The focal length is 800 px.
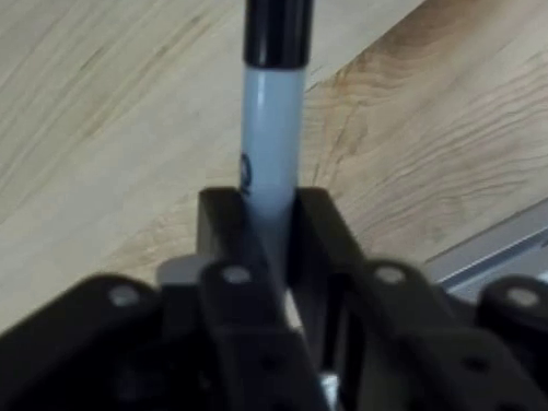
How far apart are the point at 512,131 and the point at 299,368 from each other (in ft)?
0.779

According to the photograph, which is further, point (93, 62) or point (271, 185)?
point (93, 62)

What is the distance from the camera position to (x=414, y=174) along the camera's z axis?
12.75 inches

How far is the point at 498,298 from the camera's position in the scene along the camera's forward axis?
13.0 cm

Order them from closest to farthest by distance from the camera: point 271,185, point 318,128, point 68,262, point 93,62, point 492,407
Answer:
point 492,407
point 271,185
point 93,62
point 318,128
point 68,262

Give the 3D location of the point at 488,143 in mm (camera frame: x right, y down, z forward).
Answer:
(78, -24, 319)

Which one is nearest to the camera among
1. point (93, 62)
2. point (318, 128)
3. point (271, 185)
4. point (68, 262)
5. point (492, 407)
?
point (492, 407)

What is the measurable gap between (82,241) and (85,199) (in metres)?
0.020

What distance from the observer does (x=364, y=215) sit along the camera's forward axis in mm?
332

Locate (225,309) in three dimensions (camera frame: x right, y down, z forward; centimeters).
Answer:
(-0.7, 1.5, 11.8)

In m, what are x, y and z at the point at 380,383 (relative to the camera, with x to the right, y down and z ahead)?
(0.014, 0.025, 0.121)

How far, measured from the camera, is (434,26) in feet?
0.961

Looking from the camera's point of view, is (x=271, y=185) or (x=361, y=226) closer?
(x=271, y=185)

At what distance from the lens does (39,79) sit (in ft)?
0.947

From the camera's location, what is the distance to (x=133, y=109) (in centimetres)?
29.9

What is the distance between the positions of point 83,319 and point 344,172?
0.218 m

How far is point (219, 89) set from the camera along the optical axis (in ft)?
0.975

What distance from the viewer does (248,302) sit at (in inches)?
4.81

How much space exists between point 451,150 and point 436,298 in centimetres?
19.7

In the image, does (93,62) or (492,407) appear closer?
(492,407)

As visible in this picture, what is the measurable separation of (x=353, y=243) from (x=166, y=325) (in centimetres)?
4.1

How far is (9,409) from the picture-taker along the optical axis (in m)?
0.092

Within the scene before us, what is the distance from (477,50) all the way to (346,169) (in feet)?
0.208
